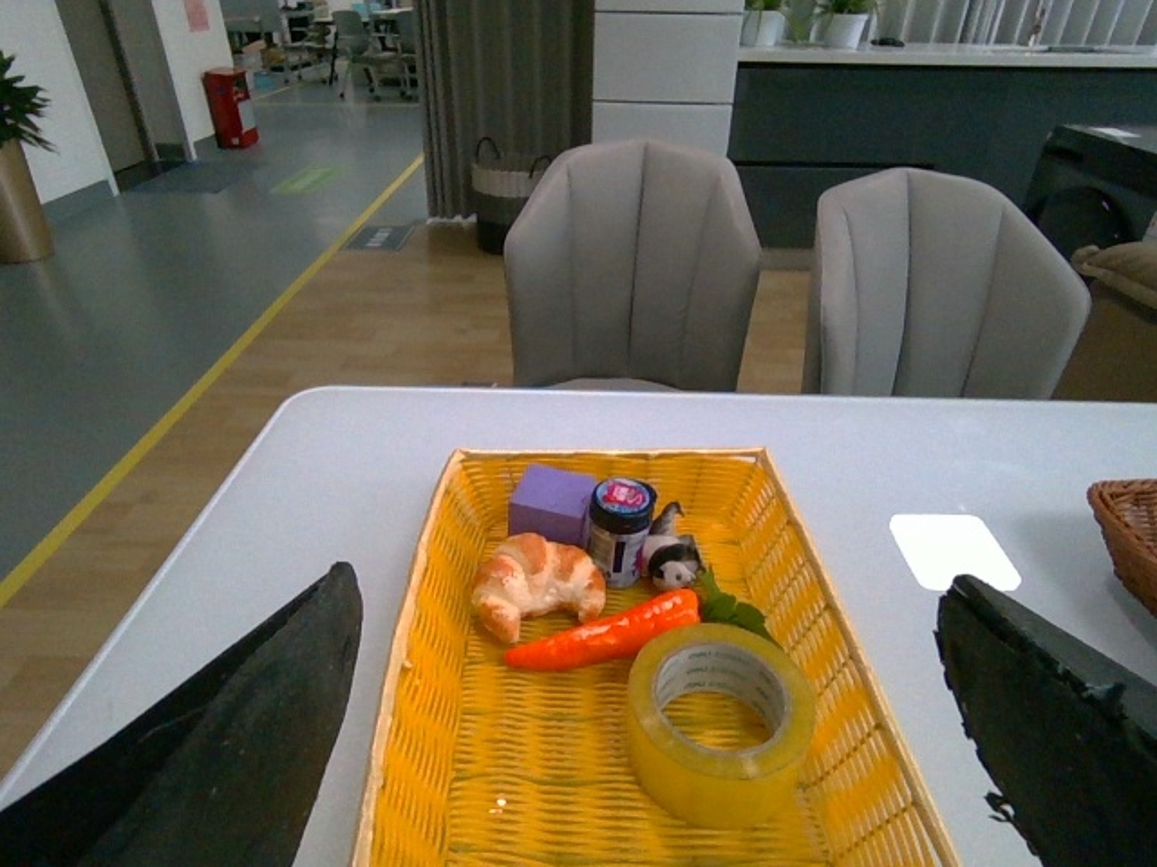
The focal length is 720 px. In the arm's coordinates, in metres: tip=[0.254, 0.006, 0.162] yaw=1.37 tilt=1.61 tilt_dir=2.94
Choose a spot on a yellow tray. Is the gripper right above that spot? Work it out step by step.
Yellow tray: at (413, 723)
Where the gripper would land: below the image
Error right in the image ≈ -0.093 m
Error up in the image ≈ 0.205 m
Image right, in the arm's axes = (cos(yaw), sin(yaw)) = (cos(1.37), sin(1.37)) = (0.199, 0.980)
Image up, in the arm's axes = (-sin(yaw), cos(yaw)) = (-0.980, 0.199)
Move = error right × image right + error up × image up = -0.093 × (0.199, 0.980) + 0.205 × (-0.980, 0.199) = (-0.219, -0.050) m
Goal = tip + move = (0.254, 0.006) + (-0.219, -0.050) = (0.035, -0.044) m
Distance to move = √((-0.219)² + (-0.050)²) = 0.225 m
Lined up (within 0.02 m)? 0.225 ≥ 0.02, so no
